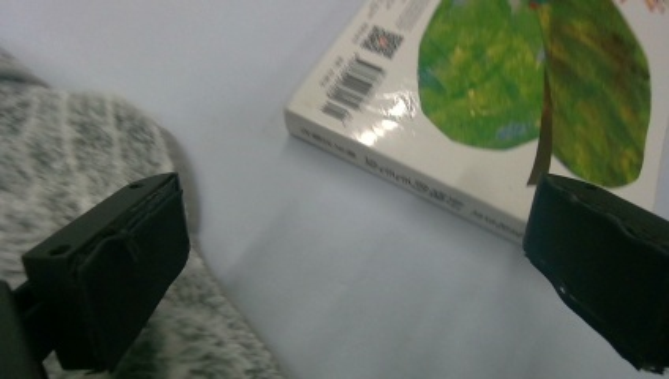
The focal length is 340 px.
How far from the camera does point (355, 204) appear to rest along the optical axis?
0.436 feet

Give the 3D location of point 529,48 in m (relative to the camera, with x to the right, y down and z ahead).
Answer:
(0.082, -0.059, 0.142)

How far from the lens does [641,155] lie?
123mm

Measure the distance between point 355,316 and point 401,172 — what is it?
5.3cm

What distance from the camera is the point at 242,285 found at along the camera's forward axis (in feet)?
0.40

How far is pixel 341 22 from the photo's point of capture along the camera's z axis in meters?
0.17

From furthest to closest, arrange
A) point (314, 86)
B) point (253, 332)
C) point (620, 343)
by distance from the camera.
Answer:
1. point (314, 86)
2. point (253, 332)
3. point (620, 343)

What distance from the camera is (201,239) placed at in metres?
0.13

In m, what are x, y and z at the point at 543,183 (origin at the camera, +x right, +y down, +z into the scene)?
(0.048, -0.001, 0.079)

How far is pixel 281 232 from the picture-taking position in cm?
12.9

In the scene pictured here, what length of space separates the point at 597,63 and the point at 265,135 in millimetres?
140

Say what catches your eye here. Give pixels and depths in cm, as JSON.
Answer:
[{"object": "book", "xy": [507, 87], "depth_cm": 13.4}, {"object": "cloth", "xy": [70, 176], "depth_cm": 11.8}]

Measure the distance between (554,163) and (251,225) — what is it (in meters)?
0.11

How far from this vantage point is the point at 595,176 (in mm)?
119

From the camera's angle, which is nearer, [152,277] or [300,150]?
[152,277]

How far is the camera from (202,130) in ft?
0.48

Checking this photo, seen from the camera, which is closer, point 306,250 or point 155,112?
point 306,250

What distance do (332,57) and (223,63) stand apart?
5.4 cm
